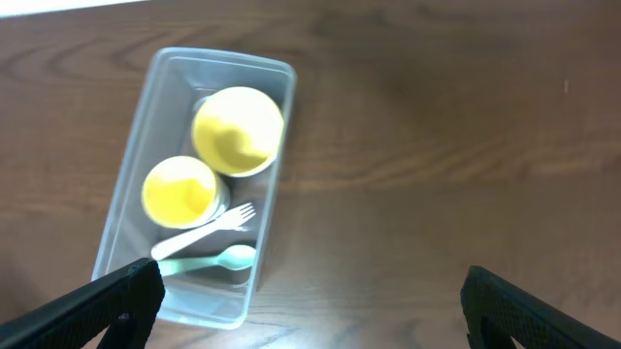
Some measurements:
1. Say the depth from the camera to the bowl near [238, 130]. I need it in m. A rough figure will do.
about 0.46 meters
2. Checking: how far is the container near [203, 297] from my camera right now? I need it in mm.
about 440 millimeters
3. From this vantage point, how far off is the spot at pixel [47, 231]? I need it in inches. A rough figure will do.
about 19 inches
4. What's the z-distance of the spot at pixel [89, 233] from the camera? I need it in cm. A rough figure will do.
about 47 centimeters
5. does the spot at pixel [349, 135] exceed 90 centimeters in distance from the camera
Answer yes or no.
no
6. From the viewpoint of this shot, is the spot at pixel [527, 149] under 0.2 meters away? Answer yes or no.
no
